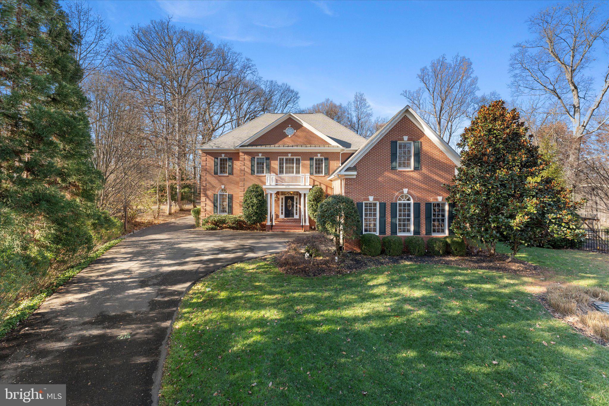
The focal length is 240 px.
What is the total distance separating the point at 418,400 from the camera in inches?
153

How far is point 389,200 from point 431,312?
280 inches

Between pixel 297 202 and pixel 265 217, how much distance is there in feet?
11.5

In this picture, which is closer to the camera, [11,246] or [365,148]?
[11,246]

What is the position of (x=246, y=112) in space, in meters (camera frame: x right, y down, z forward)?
(-8.95, -13.91, 36.94)

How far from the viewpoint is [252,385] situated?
4234 mm

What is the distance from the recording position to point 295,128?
20625mm

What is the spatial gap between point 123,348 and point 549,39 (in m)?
33.0

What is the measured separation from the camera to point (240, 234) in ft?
59.2

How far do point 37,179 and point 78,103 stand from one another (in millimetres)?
3427

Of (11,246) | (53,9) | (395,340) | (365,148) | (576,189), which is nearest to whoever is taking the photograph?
(395,340)

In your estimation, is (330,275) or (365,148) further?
(365,148)

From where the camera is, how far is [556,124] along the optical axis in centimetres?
2214

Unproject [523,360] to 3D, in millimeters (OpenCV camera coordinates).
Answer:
(4296, 3097, 4707)

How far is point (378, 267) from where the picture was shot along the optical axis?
1002cm

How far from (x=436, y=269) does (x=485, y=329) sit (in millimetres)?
3871

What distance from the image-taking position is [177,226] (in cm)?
2106

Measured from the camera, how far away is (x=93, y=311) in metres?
6.68

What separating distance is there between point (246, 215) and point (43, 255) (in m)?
12.4

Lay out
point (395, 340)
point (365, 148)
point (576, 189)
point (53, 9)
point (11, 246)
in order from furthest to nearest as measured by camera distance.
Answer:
point (576, 189) > point (365, 148) > point (53, 9) > point (11, 246) > point (395, 340)

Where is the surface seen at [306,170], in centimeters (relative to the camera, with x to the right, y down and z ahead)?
(17, -275, 2053)

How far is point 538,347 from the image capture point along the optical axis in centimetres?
506

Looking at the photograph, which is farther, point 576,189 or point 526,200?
point 576,189
